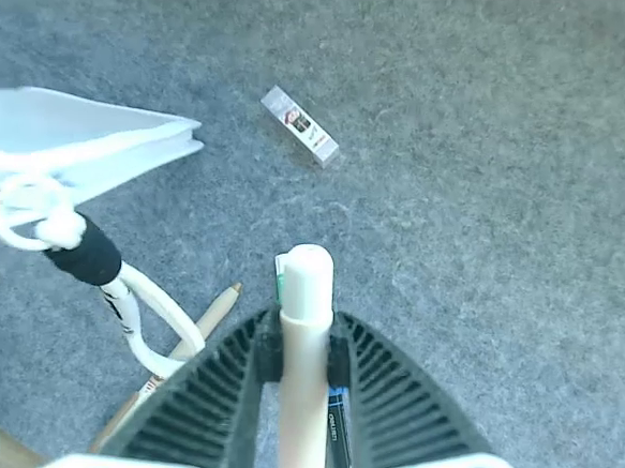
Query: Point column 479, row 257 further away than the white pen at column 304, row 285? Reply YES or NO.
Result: YES
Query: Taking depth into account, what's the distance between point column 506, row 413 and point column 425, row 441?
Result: approx 239 millimeters
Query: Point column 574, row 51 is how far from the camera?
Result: Point column 574, row 51 sits about 337 millimeters away.
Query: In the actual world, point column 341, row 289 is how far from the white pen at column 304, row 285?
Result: Somewhere around 197 millimeters.
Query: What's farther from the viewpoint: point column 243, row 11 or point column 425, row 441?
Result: Point column 243, row 11, by depth.
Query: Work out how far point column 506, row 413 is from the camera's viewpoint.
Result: Roughly 288 millimeters from the viewpoint.
